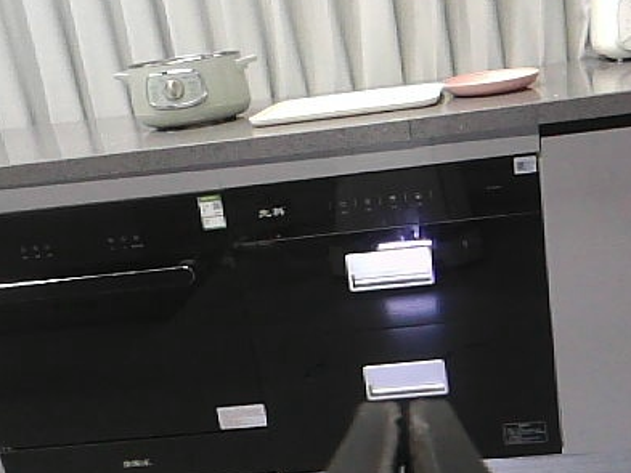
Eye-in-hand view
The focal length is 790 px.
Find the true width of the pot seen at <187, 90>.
13.3 centimetres.

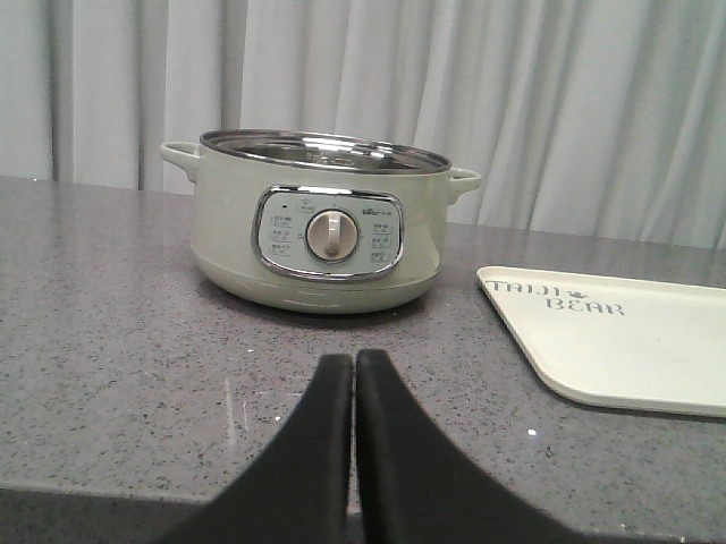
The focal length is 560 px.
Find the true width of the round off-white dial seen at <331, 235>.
3.9 centimetres.

